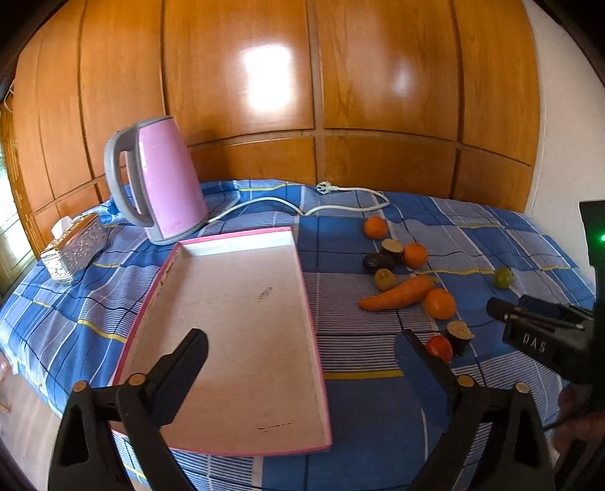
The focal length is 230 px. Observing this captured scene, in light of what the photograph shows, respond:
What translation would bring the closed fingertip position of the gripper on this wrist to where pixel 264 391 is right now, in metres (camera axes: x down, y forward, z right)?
(0.073, 0.041, -0.030)

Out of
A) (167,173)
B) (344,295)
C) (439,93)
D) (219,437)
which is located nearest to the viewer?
(219,437)

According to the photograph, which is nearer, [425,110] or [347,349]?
[347,349]

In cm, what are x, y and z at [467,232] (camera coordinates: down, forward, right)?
(-6.4, 38.6, 34.3)

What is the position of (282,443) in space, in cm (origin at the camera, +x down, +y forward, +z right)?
(13.3, 13.3, -1.3)

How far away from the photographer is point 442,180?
515mm

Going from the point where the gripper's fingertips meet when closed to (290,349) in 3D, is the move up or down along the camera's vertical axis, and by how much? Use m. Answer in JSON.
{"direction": "down", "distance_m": 0.046}

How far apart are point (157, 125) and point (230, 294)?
314 millimetres

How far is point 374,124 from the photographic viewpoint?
45.5cm

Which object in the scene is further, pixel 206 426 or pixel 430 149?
pixel 430 149

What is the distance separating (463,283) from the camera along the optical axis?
0.27 metres

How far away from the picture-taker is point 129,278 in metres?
0.31

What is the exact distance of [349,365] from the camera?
0.19m

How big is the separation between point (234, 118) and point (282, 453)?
0.60m

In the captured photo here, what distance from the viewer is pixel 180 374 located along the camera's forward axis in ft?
0.25

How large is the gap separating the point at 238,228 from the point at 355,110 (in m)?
0.37

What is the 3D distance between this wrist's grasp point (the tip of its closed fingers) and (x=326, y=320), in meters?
0.12

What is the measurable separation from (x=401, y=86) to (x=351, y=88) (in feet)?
0.40

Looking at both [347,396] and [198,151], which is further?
[198,151]

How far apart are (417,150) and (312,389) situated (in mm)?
569

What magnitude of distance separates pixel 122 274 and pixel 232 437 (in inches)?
13.63

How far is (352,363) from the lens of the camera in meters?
0.19

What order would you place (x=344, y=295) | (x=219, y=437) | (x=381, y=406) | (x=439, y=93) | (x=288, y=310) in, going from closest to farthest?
(x=219, y=437), (x=381, y=406), (x=288, y=310), (x=344, y=295), (x=439, y=93)

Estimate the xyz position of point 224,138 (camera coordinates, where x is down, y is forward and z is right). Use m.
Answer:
(-0.306, 0.488, -0.187)

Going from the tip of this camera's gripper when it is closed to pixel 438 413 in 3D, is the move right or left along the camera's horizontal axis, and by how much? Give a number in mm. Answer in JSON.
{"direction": "right", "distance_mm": 50}

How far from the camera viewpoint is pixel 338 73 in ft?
1.27

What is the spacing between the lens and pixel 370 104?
0.42m
